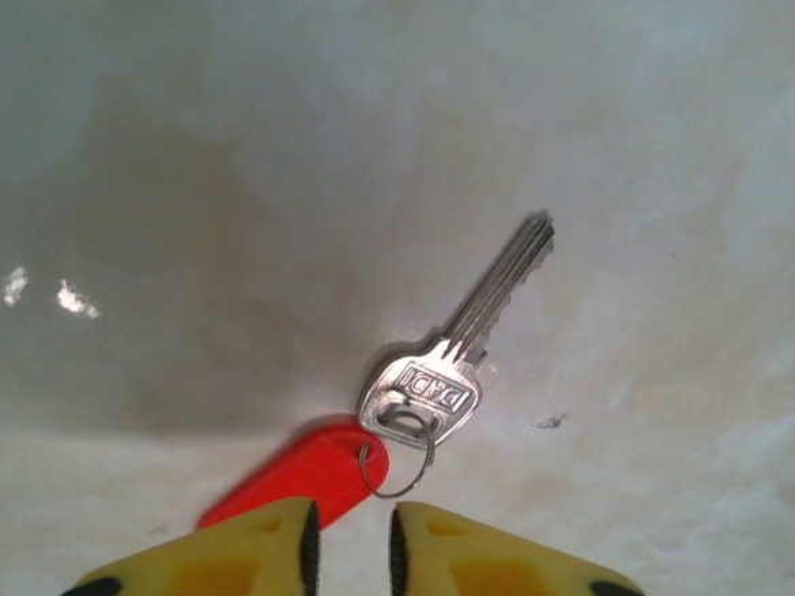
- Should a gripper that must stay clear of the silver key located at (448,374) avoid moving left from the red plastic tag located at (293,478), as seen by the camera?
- no
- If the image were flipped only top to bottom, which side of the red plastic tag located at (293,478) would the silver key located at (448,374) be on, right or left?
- right
